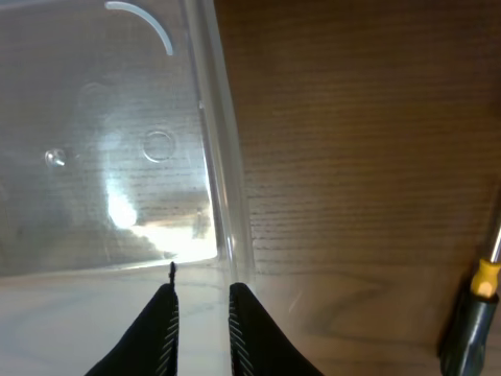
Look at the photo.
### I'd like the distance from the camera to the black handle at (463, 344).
22.0 centimetres

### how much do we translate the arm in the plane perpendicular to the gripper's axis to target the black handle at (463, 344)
Right: 17.1 centimetres, down: 11.4 centimetres

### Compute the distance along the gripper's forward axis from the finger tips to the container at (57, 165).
11.3 centimetres

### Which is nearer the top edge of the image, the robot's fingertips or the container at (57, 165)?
The container at (57, 165)

